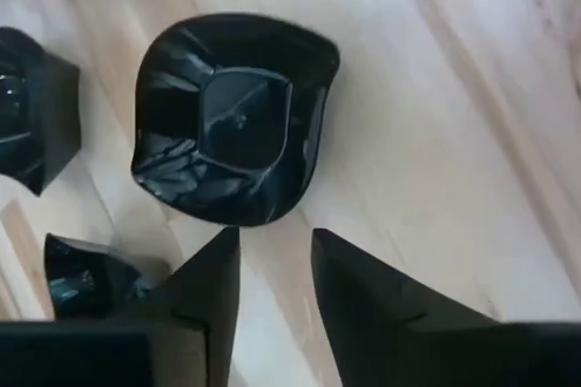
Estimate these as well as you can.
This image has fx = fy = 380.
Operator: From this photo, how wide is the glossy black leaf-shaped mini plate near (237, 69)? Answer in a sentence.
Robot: I'd estimate 8.1 cm.
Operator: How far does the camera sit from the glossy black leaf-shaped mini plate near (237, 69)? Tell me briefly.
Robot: Around 14.4 cm.
